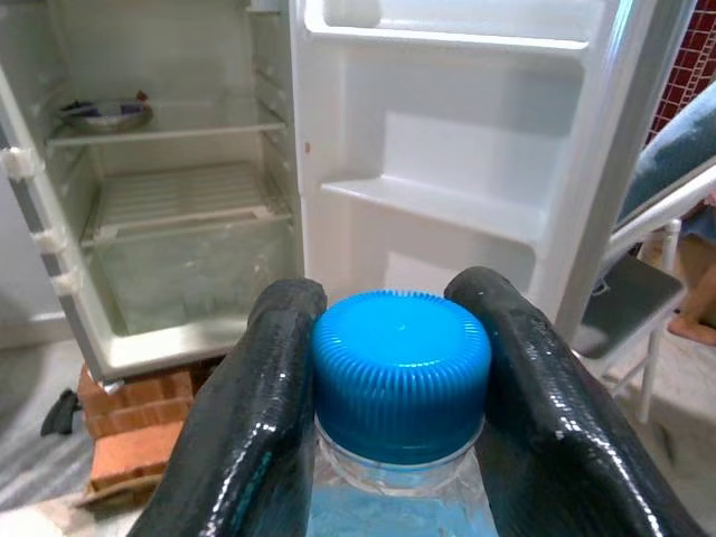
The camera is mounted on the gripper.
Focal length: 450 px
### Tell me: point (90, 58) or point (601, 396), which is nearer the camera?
point (601, 396)

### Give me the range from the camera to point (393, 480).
about 72 mm

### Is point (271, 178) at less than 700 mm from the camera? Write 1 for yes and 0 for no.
0

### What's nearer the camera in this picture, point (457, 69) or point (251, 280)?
point (457, 69)

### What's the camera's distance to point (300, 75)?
about 572 mm

